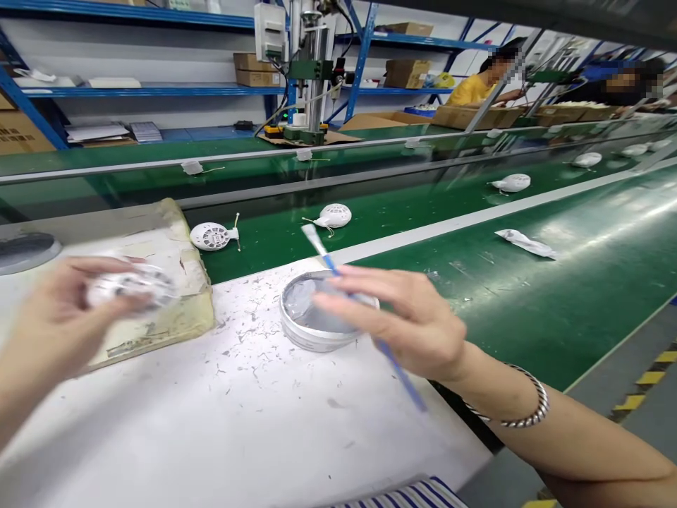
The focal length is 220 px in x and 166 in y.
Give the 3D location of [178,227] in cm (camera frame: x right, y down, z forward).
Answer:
(-28.0, -6.3, 34.4)

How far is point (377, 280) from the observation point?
14.7 centimetres

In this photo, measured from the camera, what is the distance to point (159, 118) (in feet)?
5.489

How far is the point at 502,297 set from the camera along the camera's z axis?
405 mm

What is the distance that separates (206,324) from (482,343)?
35.3cm

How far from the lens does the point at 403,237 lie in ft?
1.566

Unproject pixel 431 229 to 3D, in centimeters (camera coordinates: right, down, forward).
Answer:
(19.1, -6.9, 51.6)

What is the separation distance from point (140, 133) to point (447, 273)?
248.1 cm

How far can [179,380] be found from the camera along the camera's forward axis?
0.208 metres

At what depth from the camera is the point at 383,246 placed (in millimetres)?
444

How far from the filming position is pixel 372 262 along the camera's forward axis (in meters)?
0.405

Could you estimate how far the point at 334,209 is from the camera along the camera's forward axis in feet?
1.470

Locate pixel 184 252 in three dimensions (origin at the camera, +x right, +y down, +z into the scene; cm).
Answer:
(-23.1, -0.4, 29.7)

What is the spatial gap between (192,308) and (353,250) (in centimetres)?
29.1

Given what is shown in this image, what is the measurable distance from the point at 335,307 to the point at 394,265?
297mm

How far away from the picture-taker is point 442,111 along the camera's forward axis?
137.6cm

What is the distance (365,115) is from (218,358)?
231.6 cm

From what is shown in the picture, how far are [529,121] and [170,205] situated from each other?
2060 mm
